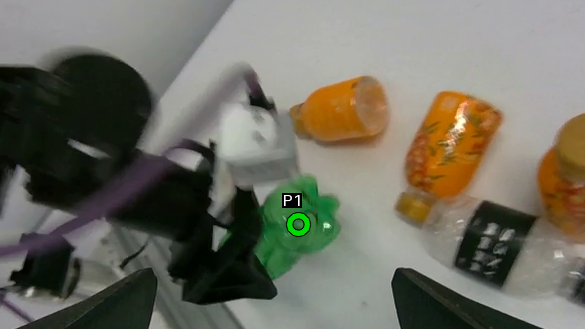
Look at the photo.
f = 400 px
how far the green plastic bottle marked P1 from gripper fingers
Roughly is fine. 6 inches
